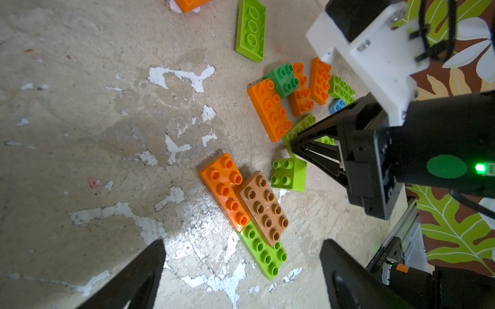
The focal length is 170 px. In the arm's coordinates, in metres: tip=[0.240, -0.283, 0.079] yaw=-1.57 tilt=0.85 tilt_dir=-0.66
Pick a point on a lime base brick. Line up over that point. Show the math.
Lime base brick: at (270, 258)
Spot straight below the gripper: (200, 224)
Error right in the picture ≈ 0.069 m
Error up in the picture ≈ -0.036 m
Picture right, in the arm's axes = (cos(yaw), sin(yaw)) = (cos(-1.57), sin(-1.57)) = (0.001, -1.000)
Picture up, in the arm's axes = (-sin(yaw), cos(yaw)) = (1.000, 0.001)
Move = error right × picture right + error up × picture up = 0.069 × (0.001, -1.000) + (-0.036) × (1.000, 0.001) = (-0.036, -0.069) m
Target = tip + move = (0.240, -0.283) + (-0.036, -0.069) = (0.204, -0.352) m
Length of the move = √((-0.036)² + (-0.069)²) = 0.078 m
Already lined up (within 0.02 m)? 0.078 ≥ 0.02, so no
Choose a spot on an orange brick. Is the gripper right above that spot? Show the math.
Orange brick: at (265, 99)
Spot straight below the gripper: (200, 224)
Error right in the picture ≈ 0.065 m
Error up in the picture ≈ 0.121 m
Picture right, in the arm's axes = (cos(yaw), sin(yaw)) = (cos(-1.57), sin(-1.57)) = (0.001, -1.000)
Picture up, in the arm's axes = (-sin(yaw), cos(yaw)) = (1.000, 0.001)
Move = error right × picture right + error up × picture up = 0.065 × (0.001, -1.000) + 0.121 × (1.000, 0.001) = (0.121, -0.065) m
Target = tip + move = (0.240, -0.283) + (0.121, -0.065) = (0.361, -0.348) m
Length of the move = √(0.121² + (-0.065)²) = 0.137 m
Lined up (within 0.02 m)? 0.137 ≥ 0.02, so no
